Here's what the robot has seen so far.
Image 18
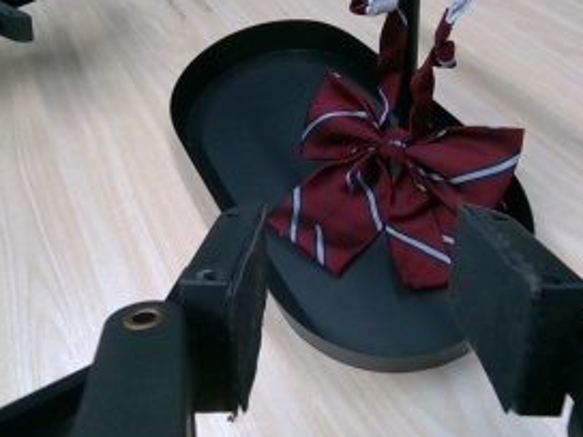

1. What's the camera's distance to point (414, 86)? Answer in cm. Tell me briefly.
23.5 cm.
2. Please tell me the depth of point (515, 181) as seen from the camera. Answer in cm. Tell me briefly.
25.3 cm.
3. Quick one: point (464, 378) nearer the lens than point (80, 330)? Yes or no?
yes
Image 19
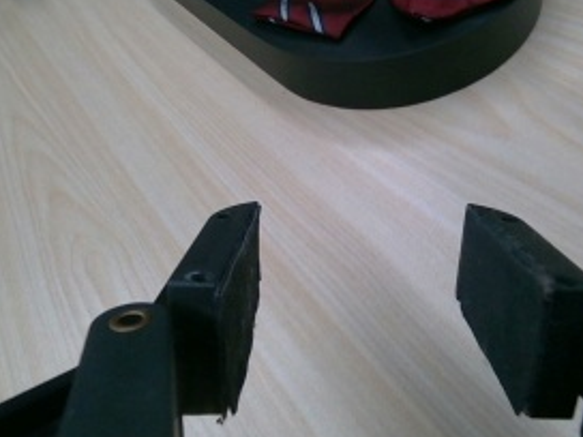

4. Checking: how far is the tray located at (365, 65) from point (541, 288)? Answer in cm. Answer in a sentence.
My estimate is 14.4 cm.
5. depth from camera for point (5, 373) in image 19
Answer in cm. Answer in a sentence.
It's about 19.5 cm away.
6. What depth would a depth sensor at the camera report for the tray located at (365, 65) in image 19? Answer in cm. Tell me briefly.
Maybe 19.0 cm.
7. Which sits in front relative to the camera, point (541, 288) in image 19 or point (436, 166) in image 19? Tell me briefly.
Looks like point (541, 288) in image 19.
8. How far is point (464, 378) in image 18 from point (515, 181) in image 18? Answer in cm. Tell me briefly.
11.0 cm or so.
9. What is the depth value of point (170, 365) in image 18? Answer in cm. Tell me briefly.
6.0 cm.
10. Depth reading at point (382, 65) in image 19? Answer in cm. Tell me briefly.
Close to 18.9 cm.
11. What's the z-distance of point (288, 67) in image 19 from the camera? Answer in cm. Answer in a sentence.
That's 21.7 cm.
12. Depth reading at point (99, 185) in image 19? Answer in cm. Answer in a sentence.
Point (99, 185) in image 19 sits about 23.9 cm away.
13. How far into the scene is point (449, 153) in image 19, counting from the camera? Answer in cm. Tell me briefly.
18.9 cm, roughly.
